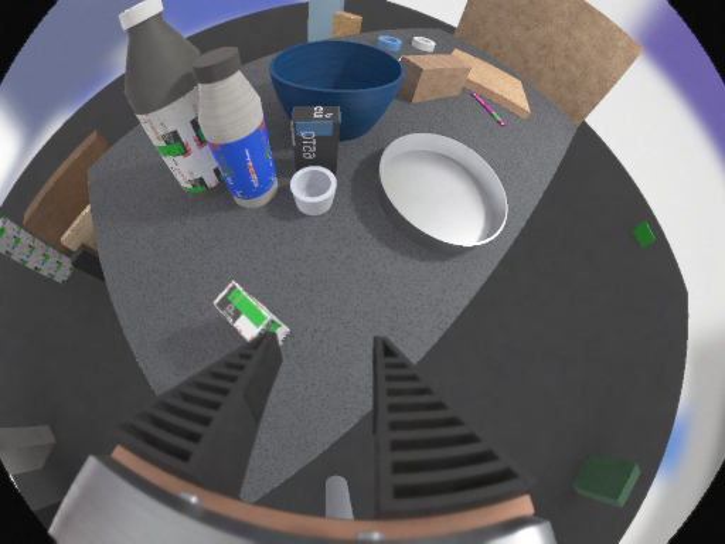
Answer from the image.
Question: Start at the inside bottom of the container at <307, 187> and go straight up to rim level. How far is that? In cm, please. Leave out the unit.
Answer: 2.2

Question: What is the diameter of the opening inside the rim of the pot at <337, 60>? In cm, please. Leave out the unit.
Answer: 13.8

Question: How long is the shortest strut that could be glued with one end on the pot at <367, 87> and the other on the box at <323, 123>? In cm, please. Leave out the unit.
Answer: 0.9

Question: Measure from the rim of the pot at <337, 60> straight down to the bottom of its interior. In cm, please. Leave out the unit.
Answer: 7.8

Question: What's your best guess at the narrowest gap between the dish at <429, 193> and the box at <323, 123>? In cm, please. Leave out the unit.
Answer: 4.0

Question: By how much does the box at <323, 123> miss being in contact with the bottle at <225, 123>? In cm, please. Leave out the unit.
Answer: 2.0

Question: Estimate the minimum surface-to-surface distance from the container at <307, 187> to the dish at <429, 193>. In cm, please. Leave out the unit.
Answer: 4.0

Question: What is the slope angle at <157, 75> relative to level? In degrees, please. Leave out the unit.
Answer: 65

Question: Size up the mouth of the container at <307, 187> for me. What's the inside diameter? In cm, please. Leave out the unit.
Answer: 3.1

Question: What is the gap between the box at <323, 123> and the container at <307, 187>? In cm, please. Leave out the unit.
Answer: 1.0

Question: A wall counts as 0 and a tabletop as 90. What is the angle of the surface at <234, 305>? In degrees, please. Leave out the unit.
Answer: 90

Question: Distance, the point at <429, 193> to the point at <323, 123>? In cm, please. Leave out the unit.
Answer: 13.1

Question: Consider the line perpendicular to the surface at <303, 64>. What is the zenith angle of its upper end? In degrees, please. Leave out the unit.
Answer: 79

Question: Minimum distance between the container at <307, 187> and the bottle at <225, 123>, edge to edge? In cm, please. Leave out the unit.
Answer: 1.9

